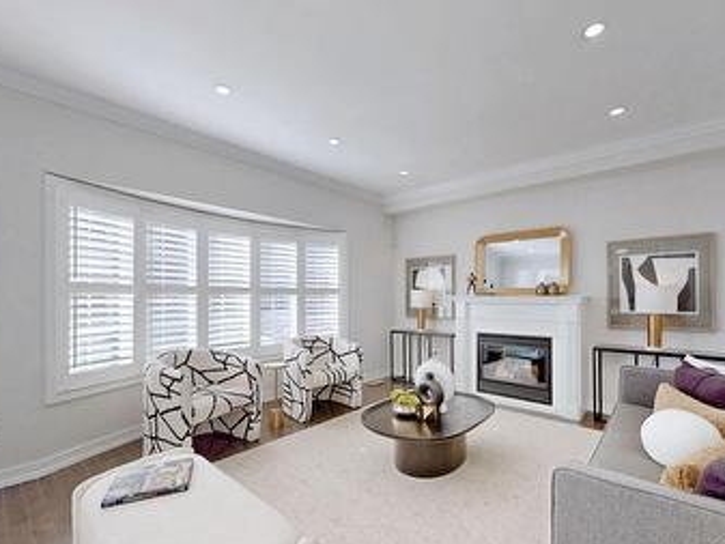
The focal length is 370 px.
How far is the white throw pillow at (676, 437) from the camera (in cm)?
158.8
